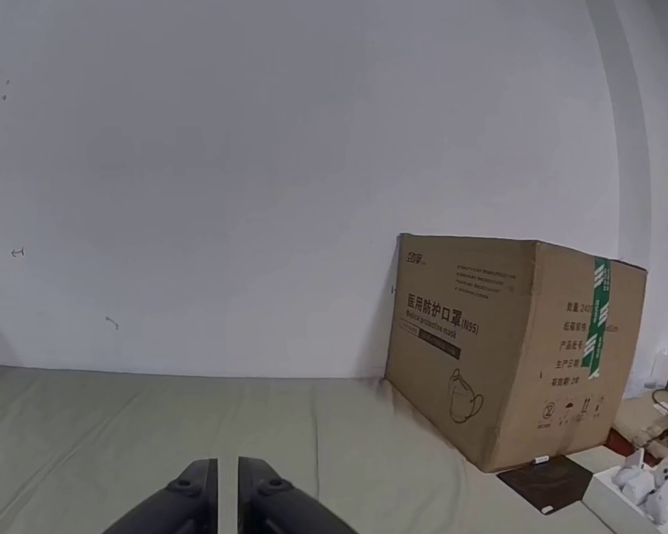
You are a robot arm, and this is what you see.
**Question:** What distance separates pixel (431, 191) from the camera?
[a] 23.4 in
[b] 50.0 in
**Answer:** [b]

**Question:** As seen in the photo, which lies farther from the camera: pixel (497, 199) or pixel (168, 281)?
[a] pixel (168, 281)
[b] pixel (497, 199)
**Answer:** [b]

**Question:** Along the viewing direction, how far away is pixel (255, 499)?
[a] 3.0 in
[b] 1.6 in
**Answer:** [a]

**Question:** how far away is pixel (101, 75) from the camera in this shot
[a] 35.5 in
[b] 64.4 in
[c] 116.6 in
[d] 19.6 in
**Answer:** [a]

